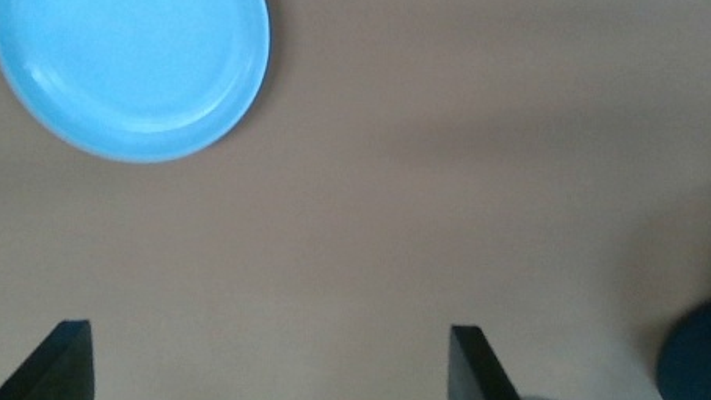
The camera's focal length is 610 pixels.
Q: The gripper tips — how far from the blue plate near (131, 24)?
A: The gap is 0.338 m.
